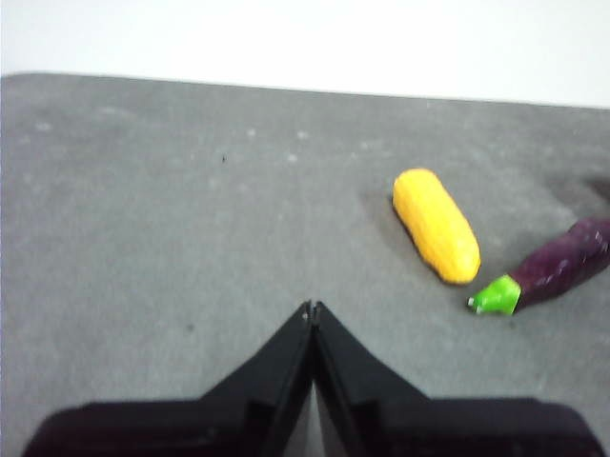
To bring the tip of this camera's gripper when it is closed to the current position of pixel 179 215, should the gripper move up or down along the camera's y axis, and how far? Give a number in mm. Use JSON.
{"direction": "up", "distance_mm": 39}

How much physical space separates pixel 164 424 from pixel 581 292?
37.4 centimetres

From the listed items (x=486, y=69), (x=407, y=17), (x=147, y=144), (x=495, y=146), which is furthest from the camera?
(x=486, y=69)

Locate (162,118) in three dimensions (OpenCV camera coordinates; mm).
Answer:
(-196, -145, 569)

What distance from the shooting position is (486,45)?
28.28 inches

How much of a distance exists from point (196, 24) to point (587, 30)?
635 mm

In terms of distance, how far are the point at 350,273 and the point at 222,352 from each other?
119 millimetres

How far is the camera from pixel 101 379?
0.24 m

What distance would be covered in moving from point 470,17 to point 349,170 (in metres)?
0.39

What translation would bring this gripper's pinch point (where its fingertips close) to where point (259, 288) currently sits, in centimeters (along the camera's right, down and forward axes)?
(-3.8, 1.6, 17.9)

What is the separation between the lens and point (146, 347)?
0.26m

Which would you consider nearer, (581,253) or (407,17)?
(581,253)

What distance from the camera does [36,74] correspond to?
67.0 centimetres

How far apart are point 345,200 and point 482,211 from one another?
0.14 m

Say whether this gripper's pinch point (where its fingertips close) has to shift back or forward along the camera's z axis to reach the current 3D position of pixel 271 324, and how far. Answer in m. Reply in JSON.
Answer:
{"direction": "forward", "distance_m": 0.153}

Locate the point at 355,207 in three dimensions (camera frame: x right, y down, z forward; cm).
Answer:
(4.3, -2.2, 42.5)

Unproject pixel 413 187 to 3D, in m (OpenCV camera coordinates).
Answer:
(0.091, -0.038, 0.392)

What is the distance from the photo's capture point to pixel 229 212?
39.3 centimetres

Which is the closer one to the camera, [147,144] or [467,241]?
[467,241]

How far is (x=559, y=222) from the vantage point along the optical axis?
0.44 metres

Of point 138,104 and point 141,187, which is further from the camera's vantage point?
point 138,104

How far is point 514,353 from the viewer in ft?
0.94

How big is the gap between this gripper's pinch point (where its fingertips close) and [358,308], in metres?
0.18

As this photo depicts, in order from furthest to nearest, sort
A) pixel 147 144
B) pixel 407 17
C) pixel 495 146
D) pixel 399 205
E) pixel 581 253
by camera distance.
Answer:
pixel 407 17, pixel 495 146, pixel 147 144, pixel 399 205, pixel 581 253

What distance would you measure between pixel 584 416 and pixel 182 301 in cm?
25.5

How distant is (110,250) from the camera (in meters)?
0.33

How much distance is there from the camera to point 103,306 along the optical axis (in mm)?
285
